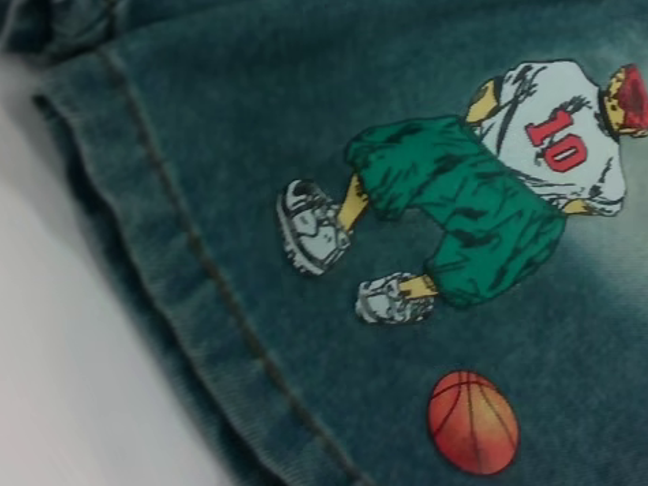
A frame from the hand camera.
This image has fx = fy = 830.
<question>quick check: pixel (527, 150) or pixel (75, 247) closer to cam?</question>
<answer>pixel (75, 247)</answer>
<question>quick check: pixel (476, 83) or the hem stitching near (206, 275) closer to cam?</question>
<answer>the hem stitching near (206, 275)</answer>
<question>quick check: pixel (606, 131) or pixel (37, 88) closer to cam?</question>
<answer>pixel (37, 88)</answer>
